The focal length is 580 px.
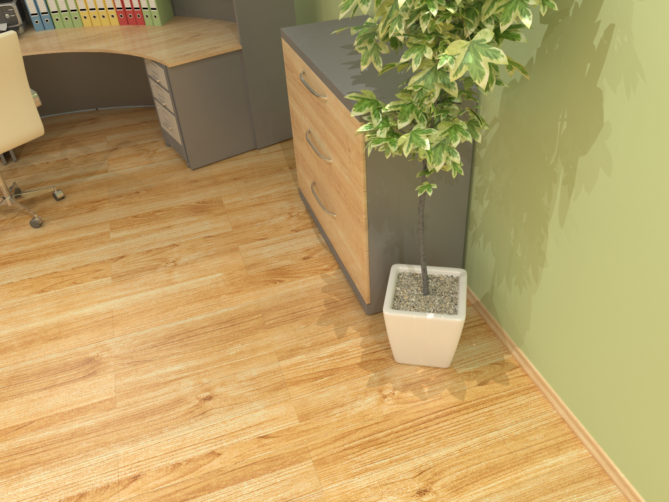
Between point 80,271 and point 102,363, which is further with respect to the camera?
point 80,271

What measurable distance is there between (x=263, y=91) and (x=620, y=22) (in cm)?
267

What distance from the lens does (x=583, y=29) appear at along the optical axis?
156cm

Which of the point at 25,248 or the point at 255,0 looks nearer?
the point at 25,248

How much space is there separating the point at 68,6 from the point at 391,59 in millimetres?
2806

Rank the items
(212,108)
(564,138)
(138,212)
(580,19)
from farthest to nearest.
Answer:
(212,108), (138,212), (564,138), (580,19)

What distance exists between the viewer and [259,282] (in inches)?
111

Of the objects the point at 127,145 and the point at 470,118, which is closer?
the point at 470,118

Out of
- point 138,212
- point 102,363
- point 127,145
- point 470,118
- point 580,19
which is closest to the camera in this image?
point 580,19

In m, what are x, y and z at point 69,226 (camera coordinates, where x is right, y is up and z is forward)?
(-1.53, 0.14, 3.34)

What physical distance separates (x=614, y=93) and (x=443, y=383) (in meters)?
1.23

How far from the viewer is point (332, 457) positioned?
2.03m

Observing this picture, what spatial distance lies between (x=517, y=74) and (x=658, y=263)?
76cm

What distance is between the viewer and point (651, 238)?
4.94 feet

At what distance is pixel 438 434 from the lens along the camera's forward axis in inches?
81.9

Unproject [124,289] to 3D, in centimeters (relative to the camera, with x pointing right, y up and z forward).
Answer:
(-103, -19, 285)

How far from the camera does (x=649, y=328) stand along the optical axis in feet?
5.22

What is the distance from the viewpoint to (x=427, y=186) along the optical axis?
70.6 inches

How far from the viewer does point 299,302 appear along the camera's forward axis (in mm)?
2696

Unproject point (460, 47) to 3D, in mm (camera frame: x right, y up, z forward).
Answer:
(305, 494, 1407)

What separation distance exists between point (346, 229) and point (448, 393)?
0.82 metres

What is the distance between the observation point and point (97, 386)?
7.74ft

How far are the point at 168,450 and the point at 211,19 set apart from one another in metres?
3.07
